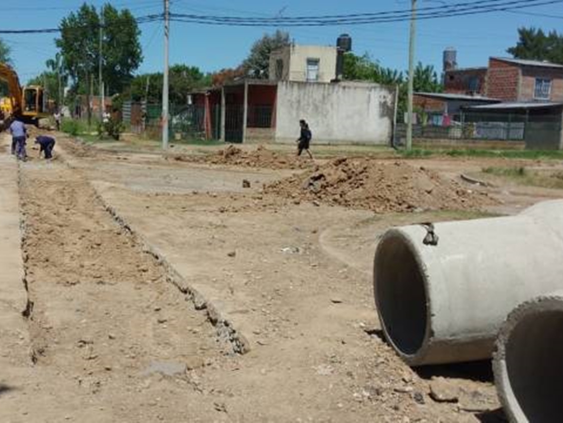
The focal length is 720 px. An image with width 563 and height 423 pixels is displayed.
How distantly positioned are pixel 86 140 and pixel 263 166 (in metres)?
17.0

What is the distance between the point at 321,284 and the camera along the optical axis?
8.29 meters

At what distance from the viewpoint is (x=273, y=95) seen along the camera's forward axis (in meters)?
41.3

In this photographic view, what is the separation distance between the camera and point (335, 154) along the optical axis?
35.7 m

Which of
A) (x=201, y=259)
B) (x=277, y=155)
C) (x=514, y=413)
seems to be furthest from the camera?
(x=277, y=155)

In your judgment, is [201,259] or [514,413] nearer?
[514,413]

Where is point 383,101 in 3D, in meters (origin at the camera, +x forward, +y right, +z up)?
(43.85, 6.16, 6.59)

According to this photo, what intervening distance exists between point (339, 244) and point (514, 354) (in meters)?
6.98

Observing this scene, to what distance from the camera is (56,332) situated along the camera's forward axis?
698cm

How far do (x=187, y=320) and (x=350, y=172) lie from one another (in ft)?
33.9

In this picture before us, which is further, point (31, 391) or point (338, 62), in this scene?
point (338, 62)

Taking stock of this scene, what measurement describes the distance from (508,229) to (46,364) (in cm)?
374

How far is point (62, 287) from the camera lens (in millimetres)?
8707

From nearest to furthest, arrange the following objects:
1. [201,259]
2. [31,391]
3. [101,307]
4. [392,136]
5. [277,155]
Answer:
[31,391] < [101,307] < [201,259] < [277,155] < [392,136]

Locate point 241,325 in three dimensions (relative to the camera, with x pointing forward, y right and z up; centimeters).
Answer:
(657, -37, -103)

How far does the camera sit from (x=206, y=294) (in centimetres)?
772

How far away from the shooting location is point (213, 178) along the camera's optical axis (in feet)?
72.7

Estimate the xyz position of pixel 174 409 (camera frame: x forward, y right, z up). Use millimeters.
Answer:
(4714, -699, -1291)

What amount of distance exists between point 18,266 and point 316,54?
4414 centimetres

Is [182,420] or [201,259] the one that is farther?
[201,259]

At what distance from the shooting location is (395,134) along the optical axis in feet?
144

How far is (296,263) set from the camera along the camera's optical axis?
9.61 meters

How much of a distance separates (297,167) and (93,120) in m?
54.9
